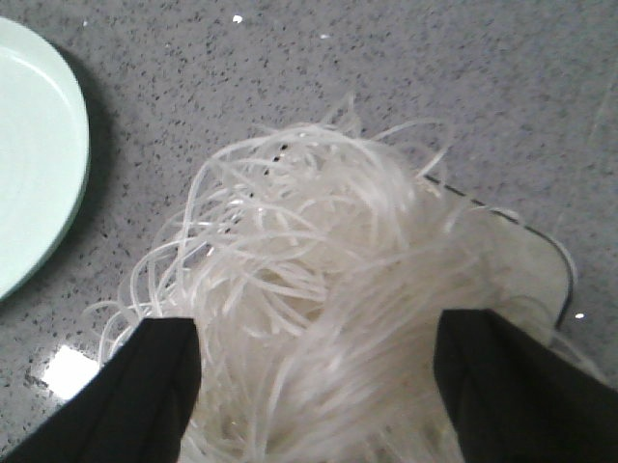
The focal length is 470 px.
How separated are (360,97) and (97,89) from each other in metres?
0.145

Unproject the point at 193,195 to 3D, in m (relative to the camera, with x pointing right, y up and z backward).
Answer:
(-0.058, 0.013, -0.245)

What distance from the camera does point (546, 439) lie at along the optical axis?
0.072m

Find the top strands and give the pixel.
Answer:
(328, 281)

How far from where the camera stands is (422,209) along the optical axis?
0.192m

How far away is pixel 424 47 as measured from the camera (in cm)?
27.3

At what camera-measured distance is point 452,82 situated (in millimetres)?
266

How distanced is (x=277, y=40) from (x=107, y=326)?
0.586 ft

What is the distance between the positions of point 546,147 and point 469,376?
20.4 centimetres

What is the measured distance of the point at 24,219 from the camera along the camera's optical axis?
237 millimetres

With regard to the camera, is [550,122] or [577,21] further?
[577,21]

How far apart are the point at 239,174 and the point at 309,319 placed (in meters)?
0.090

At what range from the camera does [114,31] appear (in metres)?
0.274

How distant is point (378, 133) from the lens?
0.839 feet

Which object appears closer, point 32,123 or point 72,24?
point 32,123

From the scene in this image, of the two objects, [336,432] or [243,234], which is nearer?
[336,432]

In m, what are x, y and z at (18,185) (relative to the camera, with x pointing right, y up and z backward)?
(-0.146, 0.018, -0.243)

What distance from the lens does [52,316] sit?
22.8 cm
